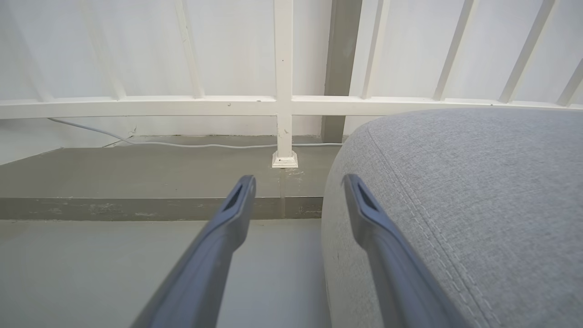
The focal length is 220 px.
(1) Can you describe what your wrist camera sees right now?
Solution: My two gripper fingers point forward, with a large rounded piece covered in grey fabric on the right. Behind it is a white railing with vertical bars and a post fixed to a grey ledge. A thin pale cable runs along behind the railing, in front of a whitish background.
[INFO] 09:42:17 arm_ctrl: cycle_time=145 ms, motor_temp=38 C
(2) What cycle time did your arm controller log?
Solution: 145 ms
(3) Measure how far pixel column 333, row 102 and the seat at pixel column 478, row 191 are from each other. Give it in cm.
Solution: Around 42.9 cm, point to point.
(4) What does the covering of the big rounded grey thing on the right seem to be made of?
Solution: Woven fabric
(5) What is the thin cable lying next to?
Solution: The white railing
